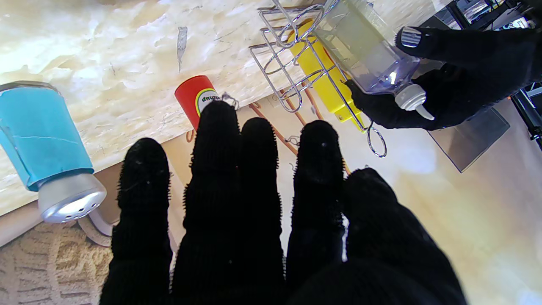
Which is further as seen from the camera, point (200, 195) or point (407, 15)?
point (407, 15)

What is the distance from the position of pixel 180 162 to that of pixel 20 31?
33.0cm

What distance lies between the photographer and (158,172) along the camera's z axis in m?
0.09

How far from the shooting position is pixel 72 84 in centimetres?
17.7

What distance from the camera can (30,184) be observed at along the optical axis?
5.55 inches

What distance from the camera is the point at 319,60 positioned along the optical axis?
11.23 inches

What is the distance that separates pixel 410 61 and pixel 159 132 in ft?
1.15

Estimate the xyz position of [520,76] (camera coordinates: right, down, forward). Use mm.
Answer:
(203, -59, 177)

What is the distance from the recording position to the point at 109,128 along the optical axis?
0.27 metres

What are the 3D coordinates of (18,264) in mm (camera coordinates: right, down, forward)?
(-313, 145, 289)

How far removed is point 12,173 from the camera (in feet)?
0.81

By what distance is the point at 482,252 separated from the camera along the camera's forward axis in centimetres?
58.1

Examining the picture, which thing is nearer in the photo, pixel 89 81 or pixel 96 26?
pixel 96 26

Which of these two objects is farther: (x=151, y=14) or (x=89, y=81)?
(x=89, y=81)

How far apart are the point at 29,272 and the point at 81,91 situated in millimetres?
273

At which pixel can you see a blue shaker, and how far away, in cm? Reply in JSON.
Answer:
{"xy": [47, 143], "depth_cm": 14.5}

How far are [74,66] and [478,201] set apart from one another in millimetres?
890

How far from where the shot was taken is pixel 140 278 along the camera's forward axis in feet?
0.29
